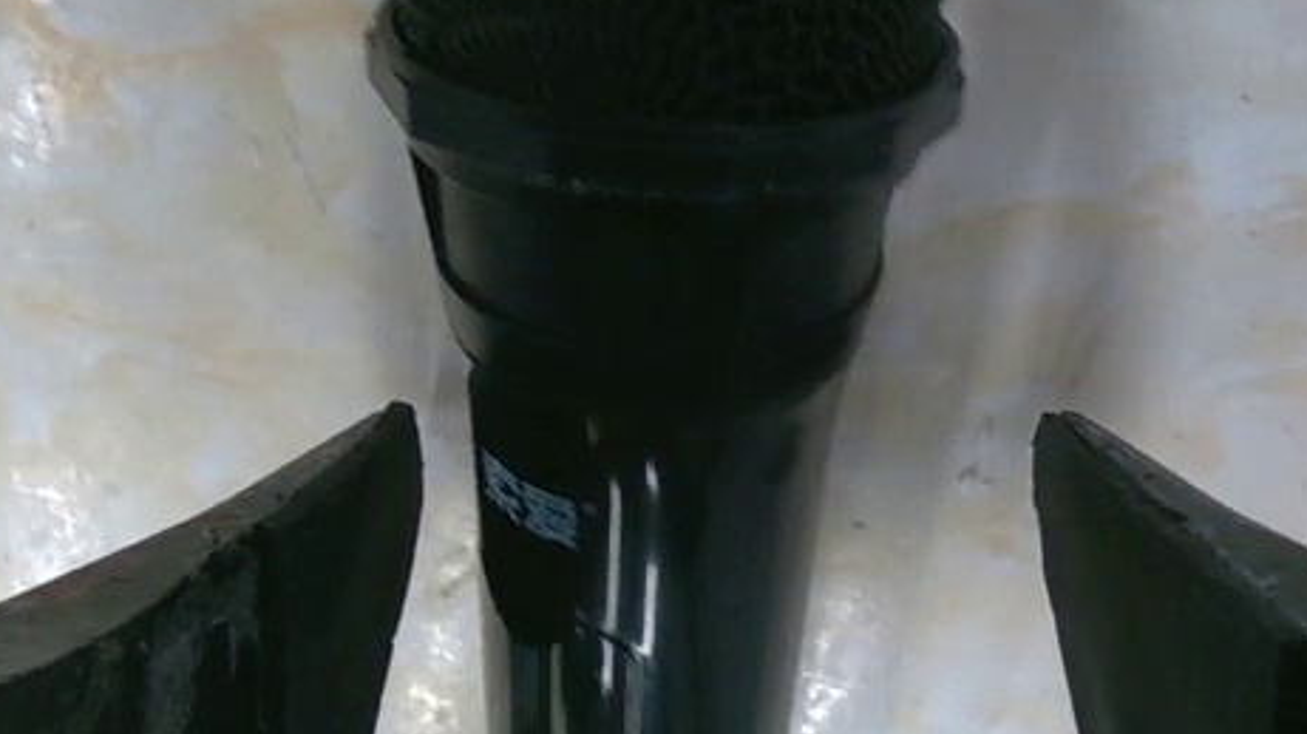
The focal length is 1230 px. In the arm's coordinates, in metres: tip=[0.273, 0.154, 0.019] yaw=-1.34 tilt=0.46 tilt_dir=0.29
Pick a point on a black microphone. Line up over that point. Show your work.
Black microphone: at (662, 143)
Going straight down, the gripper lands at: (725, 435)
Offset right in the picture: about -0.004 m
Offset up in the picture: about 0.050 m
Picture right, in the arm's axes = (cos(yaw), sin(yaw)) = (cos(-1.34), sin(-1.34)) = (0.229, -0.973)
Picture up, in the arm's axes = (-sin(yaw), cos(yaw)) = (0.973, 0.229)
Move = offset right * picture right + offset up * picture up = -0.004 * (0.229, -0.973) + 0.050 * (0.973, 0.229) = (0.048, 0.015) m
New position = tip + move = (0.273, 0.154) + (0.048, 0.015) = (0.321, 0.169) m
Distance to move = sqrt(0.048^2 + 0.015^2) = 0.050 m
Lined up already (within 0.02 m)? 0.050 >= 0.02, so no
